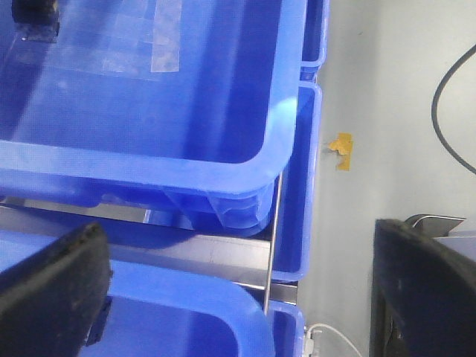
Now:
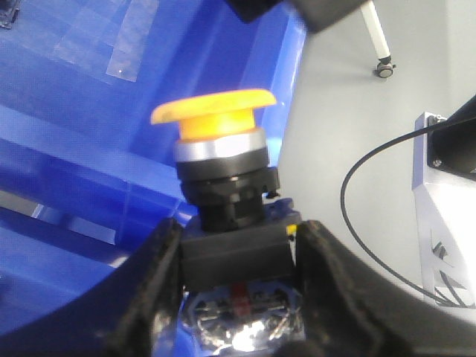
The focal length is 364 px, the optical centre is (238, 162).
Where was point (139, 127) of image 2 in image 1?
[191, 113]
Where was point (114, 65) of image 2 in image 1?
[157, 60]
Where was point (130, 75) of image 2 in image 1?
[173, 66]
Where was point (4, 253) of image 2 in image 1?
hidden
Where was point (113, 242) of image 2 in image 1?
[192, 228]
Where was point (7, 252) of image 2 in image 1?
hidden
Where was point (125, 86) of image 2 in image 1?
[170, 78]
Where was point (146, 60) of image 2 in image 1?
[183, 46]
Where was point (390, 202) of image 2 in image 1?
out of view
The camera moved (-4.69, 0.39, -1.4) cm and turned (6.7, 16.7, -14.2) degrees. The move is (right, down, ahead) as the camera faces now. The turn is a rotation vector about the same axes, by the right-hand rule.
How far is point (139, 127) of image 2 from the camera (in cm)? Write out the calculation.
Same point in image 1: (191, 113)
Lens distortion: small
Without the rotation = (191, 113) rotated by (-6.7, -16.7, 14.2) degrees = (87, 129)
Shift in x = 87 - 139 = -52 px
Pixels from centre = 87 - 238 = -151 px
Depth = (focal length · move right - pixels from centre · move ahead) / shift = (364 · (-4.69) - (-151) · (-1.4)) / (-52) = (-1707.16 - 211.4) / (-52) = -1918.56 / (-52) = 36.9 cm
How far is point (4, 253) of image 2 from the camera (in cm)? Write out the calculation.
Same point in image 1: hidden, so can't triangulate
Depth by eye ≈ 14.6 cm
